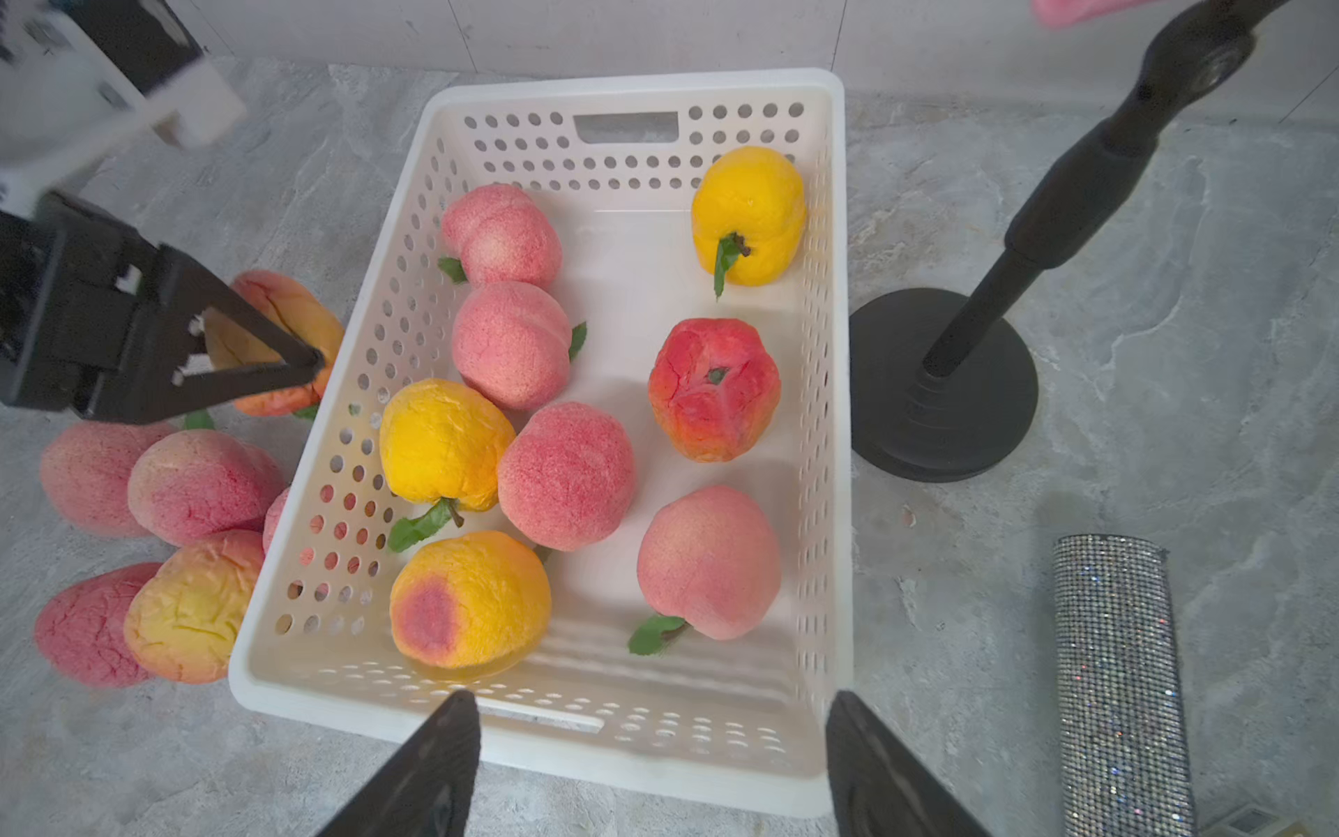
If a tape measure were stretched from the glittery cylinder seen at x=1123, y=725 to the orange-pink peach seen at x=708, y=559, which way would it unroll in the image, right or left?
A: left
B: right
A
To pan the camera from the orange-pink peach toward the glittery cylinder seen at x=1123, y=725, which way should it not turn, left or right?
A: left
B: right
A
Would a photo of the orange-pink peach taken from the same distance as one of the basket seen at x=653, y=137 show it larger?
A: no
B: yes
A
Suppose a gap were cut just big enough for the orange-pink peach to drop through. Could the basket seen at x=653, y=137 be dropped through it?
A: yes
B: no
B
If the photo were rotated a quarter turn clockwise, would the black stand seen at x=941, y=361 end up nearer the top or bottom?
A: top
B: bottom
B
